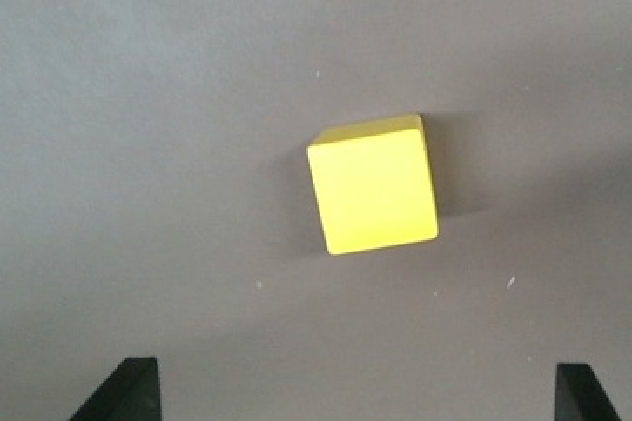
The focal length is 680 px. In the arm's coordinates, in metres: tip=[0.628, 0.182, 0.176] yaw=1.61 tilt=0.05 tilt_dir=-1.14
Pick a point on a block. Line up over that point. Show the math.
Block: pixel (373, 185)
Spot straight below the gripper: (393, 232)
Gap right in the picture ≈ -0.007 m
Gap up in the picture ≈ 0.020 m
Picture right, in the arm's axes = (cos(yaw), sin(yaw)) = (cos(1.61), sin(1.61)) = (-0.039, 0.999)
Picture up, in the arm's axes = (-sin(yaw), cos(yaw)) = (-0.999, -0.039)
Move = gap right × picture right + gap up × picture up = -0.007 × (-0.039, 0.999) + 0.020 × (-0.999, -0.039) = (-0.020, -0.008) m
Goal = tip + move = (0.628, 0.182) + (-0.020, -0.008) = (0.608, 0.174) m
Length of the move = √((-0.020)² + (-0.008)²) = 0.022 m
Lined up to begin with (within 0.02 m)? 0.022 ≥ 0.02, so no
